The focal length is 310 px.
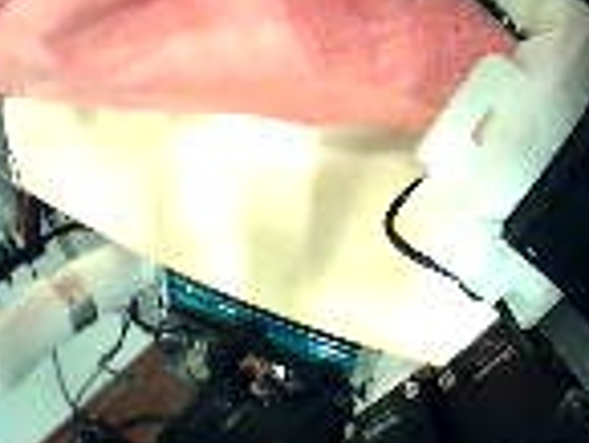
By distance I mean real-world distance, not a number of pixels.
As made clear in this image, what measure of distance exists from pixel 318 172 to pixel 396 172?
2.58 inches

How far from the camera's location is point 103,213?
0.428 metres

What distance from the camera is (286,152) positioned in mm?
266

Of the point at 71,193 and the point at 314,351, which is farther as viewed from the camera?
the point at 71,193

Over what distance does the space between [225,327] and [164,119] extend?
0.326 m

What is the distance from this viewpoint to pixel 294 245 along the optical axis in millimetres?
299

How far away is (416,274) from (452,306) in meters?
0.047

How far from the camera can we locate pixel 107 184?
0.398m

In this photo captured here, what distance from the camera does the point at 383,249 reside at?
0.262m

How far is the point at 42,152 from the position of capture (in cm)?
46.6

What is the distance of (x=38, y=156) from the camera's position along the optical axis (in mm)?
479

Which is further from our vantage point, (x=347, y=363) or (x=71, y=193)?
(x=71, y=193)

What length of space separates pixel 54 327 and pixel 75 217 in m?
0.216

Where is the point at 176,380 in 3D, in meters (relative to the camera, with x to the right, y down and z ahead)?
(-0.729, 0.974, 1.723)

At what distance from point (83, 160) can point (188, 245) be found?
0.229m

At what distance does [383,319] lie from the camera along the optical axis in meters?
0.288

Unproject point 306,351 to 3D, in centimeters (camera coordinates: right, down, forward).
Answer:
(1.5, 18.3, 41.6)

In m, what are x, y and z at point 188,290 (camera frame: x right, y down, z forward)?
(-0.169, 0.111, 0.478)

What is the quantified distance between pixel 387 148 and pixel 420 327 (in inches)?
6.80

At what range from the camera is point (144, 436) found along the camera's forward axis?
4.483ft

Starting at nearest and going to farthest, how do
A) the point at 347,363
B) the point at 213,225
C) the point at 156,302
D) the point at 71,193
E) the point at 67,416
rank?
the point at 213,225 → the point at 347,363 → the point at 71,193 → the point at 156,302 → the point at 67,416

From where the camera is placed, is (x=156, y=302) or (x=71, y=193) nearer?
(x=71, y=193)

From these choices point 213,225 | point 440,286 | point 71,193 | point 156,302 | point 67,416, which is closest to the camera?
point 440,286
